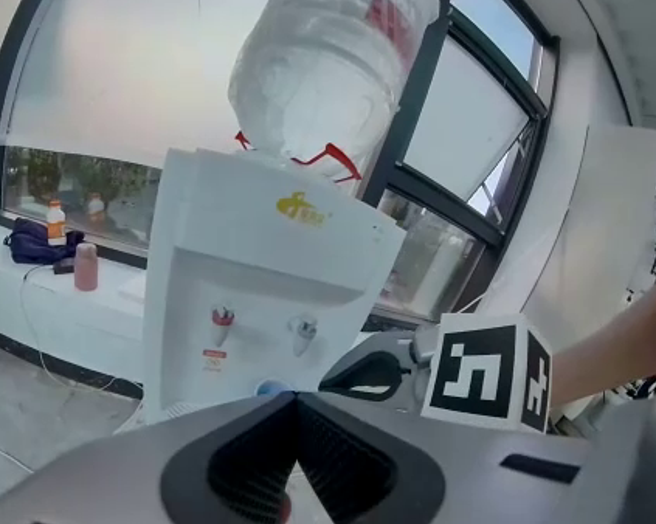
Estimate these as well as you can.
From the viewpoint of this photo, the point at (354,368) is 21.7 cm away.
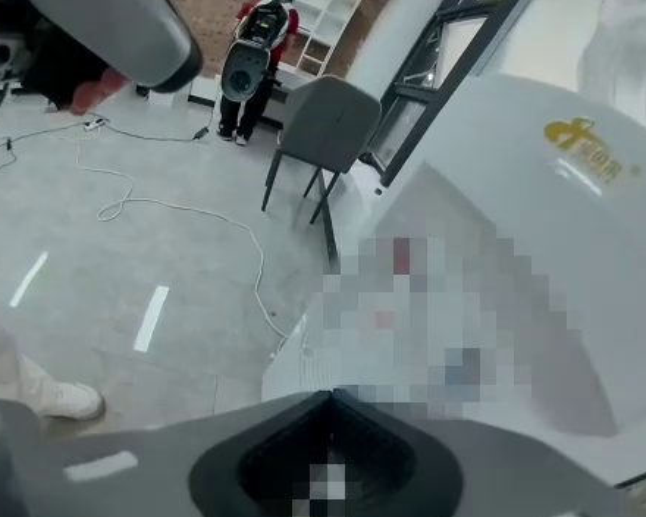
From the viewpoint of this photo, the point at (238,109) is 176.9 cm away.
